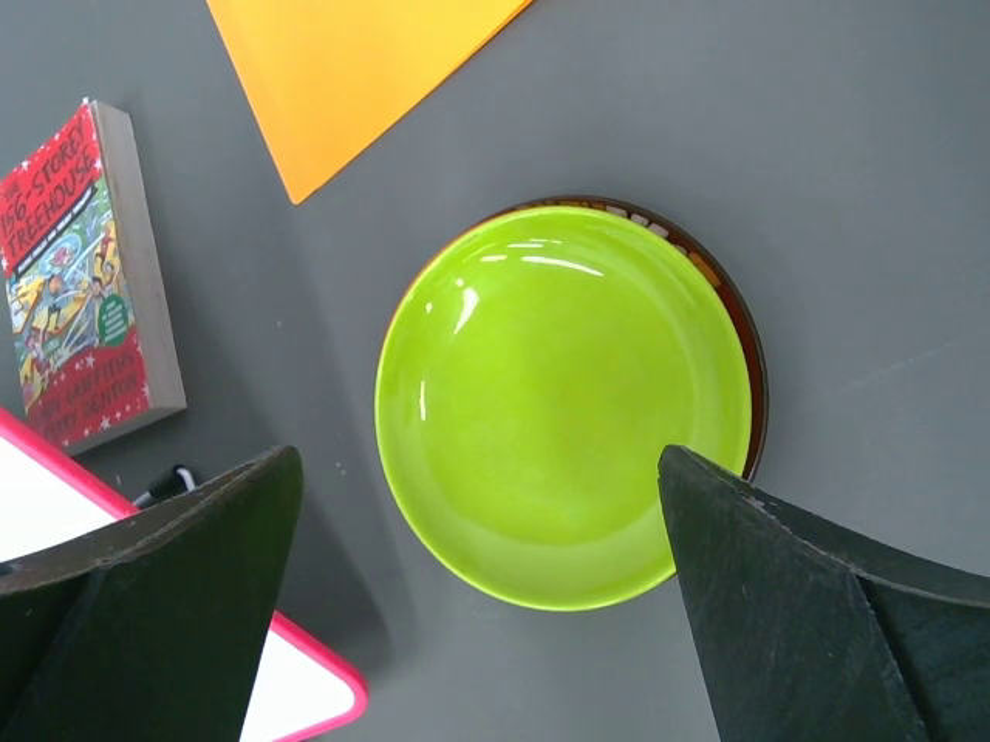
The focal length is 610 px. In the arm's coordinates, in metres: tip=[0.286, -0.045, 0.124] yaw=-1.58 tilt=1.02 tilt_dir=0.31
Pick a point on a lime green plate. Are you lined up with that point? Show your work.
Lime green plate: pixel (562, 347)
Going straight down, the gripper lands at: (594, 444)
Error right in the image ≈ -0.012 m
Error up in the image ≈ 0.039 m
Image right, in the arm's axes = (cos(yaw), sin(yaw)) = (cos(-1.58), sin(-1.58)) = (-0.009, -1.000)
Image up, in the arm's axes = (-sin(yaw), cos(yaw)) = (1.000, -0.009)
Move = error right * image right + error up * image up = -0.012 * (-0.009, -1.000) + 0.039 * (1.000, -0.009) = (0.039, 0.012) m
Goal = tip + move = (0.286, -0.045) + (0.039, 0.012) = (0.325, -0.033) m
Distance to move = sqrt(0.039^2 + 0.012^2) = 0.041 m
Lined up (within 0.02 m)? 0.041 >= 0.02, so no
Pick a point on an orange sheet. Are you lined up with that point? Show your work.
Orange sheet: pixel (331, 70)
Going straight down, the gripper lands at: (594, 444)
Error right in the image ≈ -0.140 m
Error up in the image ≈ 0.188 m
Image right, in the arm's axes = (cos(yaw), sin(yaw)) = (cos(-1.58), sin(-1.58)) = (-0.009, -1.000)
Image up, in the arm's axes = (-sin(yaw), cos(yaw)) = (1.000, -0.009)
Move = error right * image right + error up * image up = -0.140 * (-0.009, -1.000) + 0.188 * (1.000, -0.009) = (0.189, 0.138) m
Goal = tip + move = (0.286, -0.045) + (0.189, 0.138) = (0.475, 0.093) m
Distance to move = sqrt(0.189^2 + 0.138^2) = 0.234 m
Lined up (within 0.02 m)? 0.234 >= 0.02, so no
